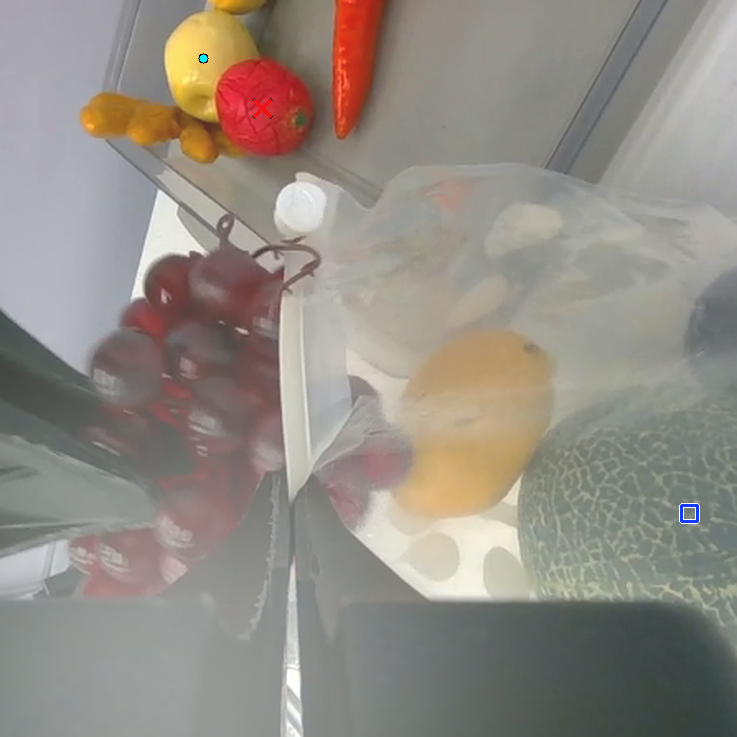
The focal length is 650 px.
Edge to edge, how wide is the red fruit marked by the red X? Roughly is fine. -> 7 cm
